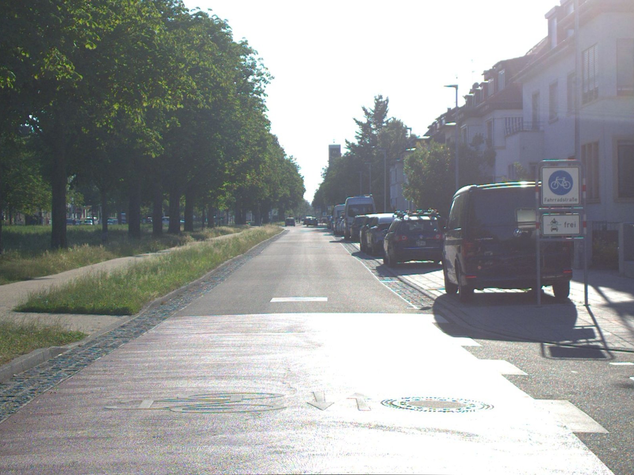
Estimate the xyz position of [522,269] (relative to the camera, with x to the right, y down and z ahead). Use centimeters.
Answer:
(322, 50, 2127)

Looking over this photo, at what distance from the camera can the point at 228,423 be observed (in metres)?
9.21

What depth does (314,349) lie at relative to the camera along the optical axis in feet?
47.6

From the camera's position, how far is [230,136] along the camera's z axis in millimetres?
68707

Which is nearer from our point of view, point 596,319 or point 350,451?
point 350,451

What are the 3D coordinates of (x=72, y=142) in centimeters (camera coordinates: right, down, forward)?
(-828, -321, 4606)

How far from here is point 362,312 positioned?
791 inches

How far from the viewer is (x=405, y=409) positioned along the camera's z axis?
9.88 metres

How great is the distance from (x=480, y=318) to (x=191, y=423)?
10708 millimetres

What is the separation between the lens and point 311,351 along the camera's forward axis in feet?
46.7

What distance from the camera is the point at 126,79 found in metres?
35.1

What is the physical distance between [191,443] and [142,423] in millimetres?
825

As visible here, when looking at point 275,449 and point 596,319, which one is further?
point 596,319

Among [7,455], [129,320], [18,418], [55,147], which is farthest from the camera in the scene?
[55,147]

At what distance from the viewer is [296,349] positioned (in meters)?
14.5

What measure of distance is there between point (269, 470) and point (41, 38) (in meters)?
18.9

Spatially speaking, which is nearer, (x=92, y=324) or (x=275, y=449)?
(x=275, y=449)

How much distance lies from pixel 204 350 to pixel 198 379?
295 centimetres

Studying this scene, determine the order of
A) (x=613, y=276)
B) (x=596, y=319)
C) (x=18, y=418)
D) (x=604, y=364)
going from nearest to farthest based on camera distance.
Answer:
(x=18, y=418), (x=604, y=364), (x=596, y=319), (x=613, y=276)

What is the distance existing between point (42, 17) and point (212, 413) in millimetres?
18398

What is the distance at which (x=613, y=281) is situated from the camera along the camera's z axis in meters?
27.3

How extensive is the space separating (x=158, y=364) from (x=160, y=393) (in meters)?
2.24

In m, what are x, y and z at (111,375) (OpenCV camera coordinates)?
(-1.81, 1.22, 12.01)
